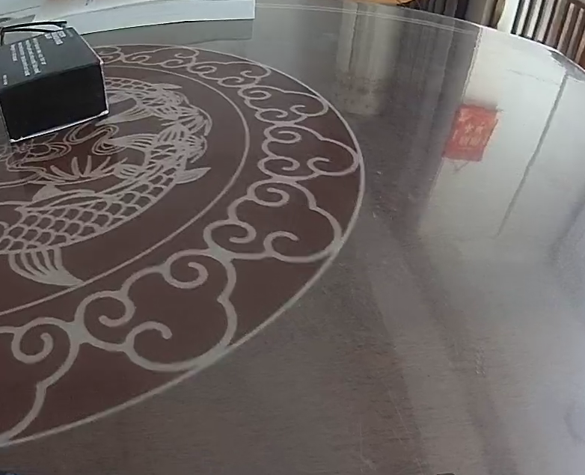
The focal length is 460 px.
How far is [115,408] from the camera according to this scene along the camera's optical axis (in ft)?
0.373

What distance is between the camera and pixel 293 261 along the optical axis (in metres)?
0.165

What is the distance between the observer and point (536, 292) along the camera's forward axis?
0.569 feet

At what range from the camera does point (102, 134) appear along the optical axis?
0.728ft

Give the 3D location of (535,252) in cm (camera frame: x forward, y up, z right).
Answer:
(19.4, -0.1, 11.3)

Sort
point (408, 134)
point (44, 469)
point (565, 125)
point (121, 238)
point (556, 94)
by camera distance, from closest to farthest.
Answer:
point (44, 469) < point (121, 238) < point (408, 134) < point (565, 125) < point (556, 94)

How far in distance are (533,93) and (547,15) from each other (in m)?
1.983

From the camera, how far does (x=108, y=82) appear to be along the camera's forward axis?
0.899ft

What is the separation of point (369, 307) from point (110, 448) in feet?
0.308

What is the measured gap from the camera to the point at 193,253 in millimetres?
162

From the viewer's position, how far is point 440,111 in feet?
0.948

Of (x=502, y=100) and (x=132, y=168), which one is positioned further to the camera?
(x=502, y=100)

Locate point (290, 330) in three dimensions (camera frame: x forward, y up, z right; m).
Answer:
(0.142, -0.029, 0.000)

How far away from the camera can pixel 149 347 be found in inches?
5.13

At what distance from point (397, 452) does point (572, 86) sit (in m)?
0.517

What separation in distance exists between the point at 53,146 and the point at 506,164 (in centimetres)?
24.9

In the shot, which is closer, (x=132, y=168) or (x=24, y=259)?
(x=24, y=259)

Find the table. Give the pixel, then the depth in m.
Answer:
(363, 393), 0.128 m
